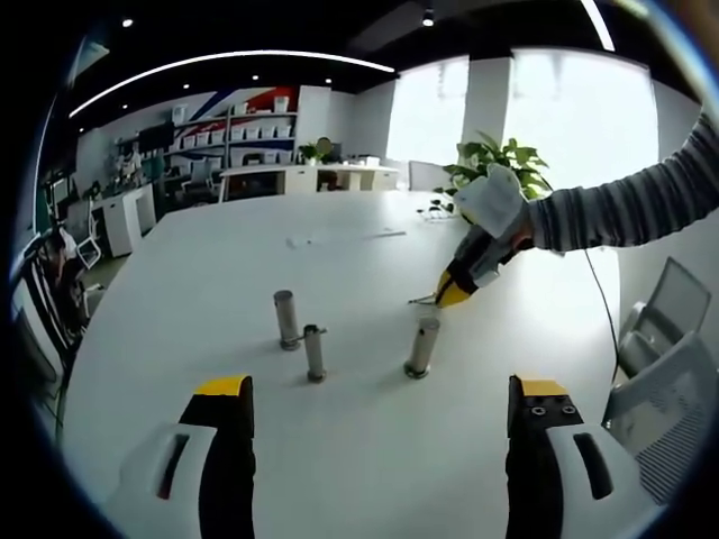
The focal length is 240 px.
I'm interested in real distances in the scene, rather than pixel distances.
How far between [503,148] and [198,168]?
16.526ft

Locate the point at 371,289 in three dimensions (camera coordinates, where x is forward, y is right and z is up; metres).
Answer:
(0.362, -0.005, -0.023)

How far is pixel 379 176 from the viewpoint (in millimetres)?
3162

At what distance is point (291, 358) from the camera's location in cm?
22.6

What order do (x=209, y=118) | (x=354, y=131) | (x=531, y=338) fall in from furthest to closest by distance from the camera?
1. (x=354, y=131)
2. (x=209, y=118)
3. (x=531, y=338)

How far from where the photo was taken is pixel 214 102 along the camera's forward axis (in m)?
3.201

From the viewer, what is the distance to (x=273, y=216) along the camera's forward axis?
65.7 centimetres

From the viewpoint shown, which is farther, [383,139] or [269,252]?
[383,139]

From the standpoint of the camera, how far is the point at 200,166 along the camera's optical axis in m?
3.396

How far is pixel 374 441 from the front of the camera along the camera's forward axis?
6.21 inches

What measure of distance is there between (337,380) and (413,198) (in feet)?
3.460

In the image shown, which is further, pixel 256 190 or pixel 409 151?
pixel 256 190

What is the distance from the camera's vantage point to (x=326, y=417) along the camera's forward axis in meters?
0.174

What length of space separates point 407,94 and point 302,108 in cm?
235.7

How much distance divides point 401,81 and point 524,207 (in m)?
4.781

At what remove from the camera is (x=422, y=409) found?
189 mm

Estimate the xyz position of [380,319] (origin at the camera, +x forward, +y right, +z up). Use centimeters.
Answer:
(30.0, 0.7, -5.8)
